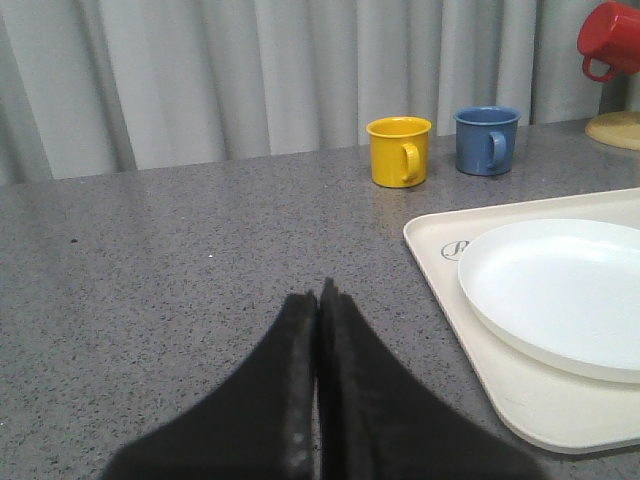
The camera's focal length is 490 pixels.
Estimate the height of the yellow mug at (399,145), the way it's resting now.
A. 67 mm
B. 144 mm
A
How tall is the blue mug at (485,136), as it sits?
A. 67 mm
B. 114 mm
A
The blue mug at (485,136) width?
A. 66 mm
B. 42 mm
A
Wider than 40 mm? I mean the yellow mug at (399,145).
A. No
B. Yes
B
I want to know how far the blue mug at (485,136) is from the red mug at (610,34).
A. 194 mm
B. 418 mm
A
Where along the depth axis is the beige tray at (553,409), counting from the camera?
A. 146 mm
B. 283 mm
B
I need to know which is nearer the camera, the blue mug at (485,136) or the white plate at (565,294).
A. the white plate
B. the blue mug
A
